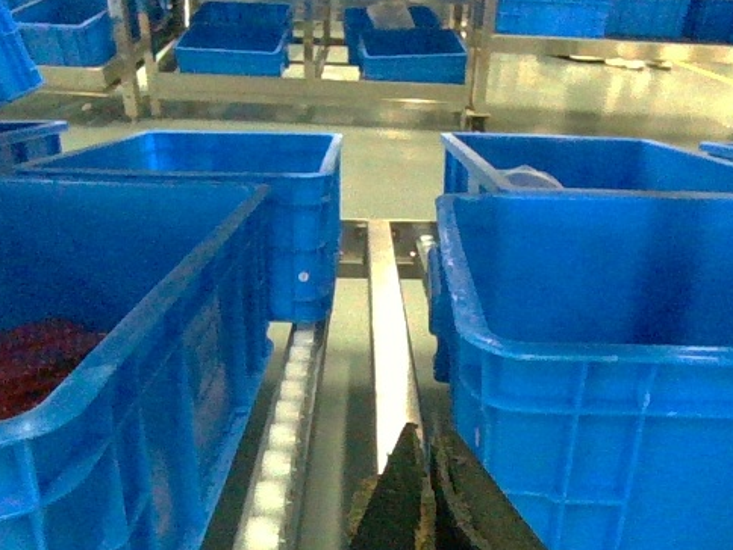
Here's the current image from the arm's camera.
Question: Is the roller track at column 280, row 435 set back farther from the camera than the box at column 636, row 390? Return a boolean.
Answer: true

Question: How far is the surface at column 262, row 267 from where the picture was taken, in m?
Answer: 0.586 m

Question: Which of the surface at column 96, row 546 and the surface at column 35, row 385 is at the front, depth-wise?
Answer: the surface at column 96, row 546

